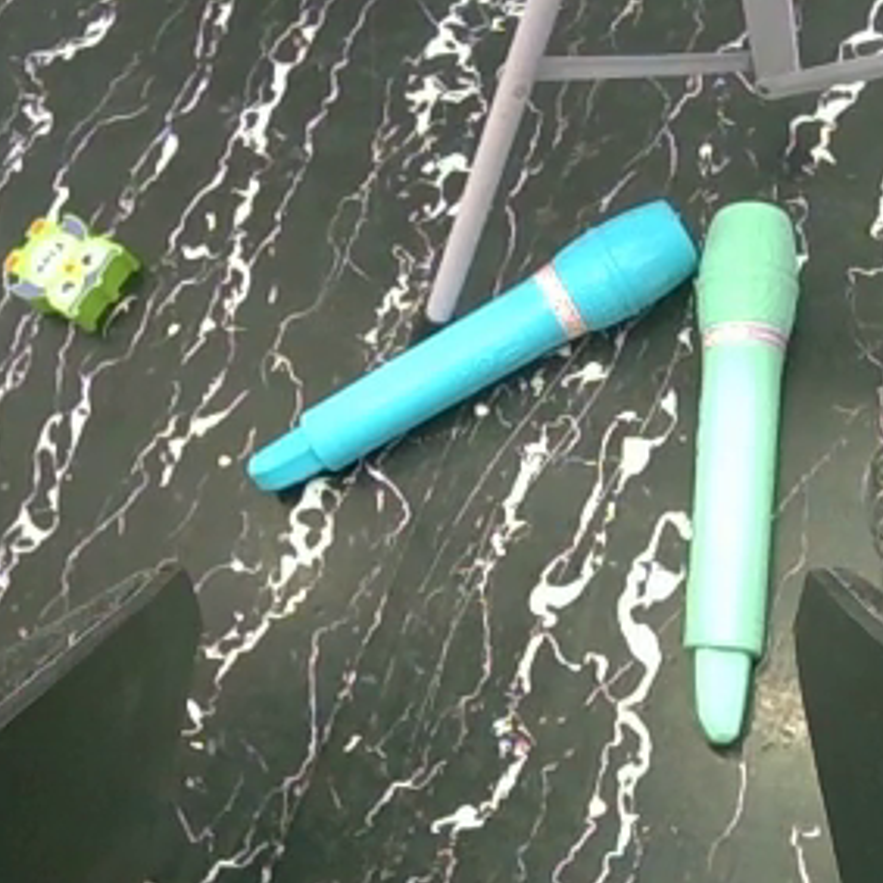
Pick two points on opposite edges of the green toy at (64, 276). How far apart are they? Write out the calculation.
Physical size ~ 5.0 cm
Edge pixels: (43, 311), (91, 234)
Apparent size = sqrt((91 - 43)**2 + (311 - 234)**2) = 91 px
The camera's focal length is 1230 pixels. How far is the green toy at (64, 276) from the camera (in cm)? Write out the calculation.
Distance = focal length * physical size / apparent size = 1230 * 5.0 / 91 = 67.6 cm
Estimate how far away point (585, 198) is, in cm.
62.3
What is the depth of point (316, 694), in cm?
55.8
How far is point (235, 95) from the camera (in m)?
0.72
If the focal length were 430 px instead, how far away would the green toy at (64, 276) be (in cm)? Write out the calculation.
Distance = focal length * physical size / apparent size = 430 * 5.0 / 91 = 23.6 cm
